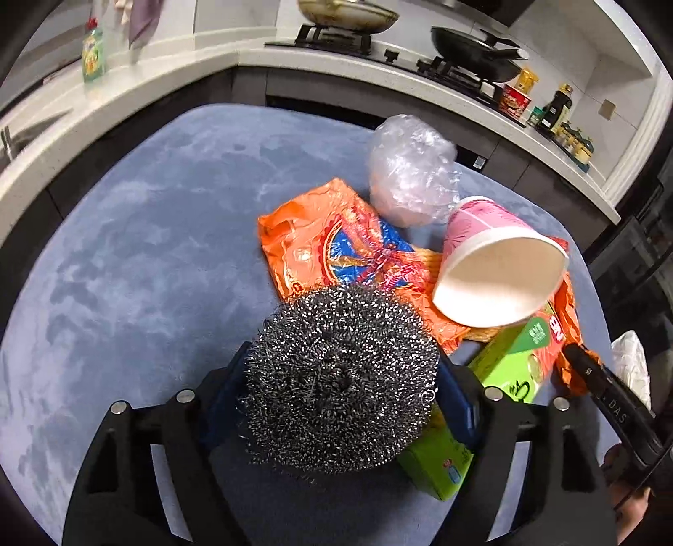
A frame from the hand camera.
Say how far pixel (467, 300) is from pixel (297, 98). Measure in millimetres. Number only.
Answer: 604
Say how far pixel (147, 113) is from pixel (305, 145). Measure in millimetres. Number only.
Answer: 282
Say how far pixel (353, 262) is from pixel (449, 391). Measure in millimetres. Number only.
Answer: 95
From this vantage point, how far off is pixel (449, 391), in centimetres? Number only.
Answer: 7.9
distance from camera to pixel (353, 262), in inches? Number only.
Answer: 6.1
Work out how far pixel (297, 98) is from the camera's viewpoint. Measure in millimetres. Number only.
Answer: 516
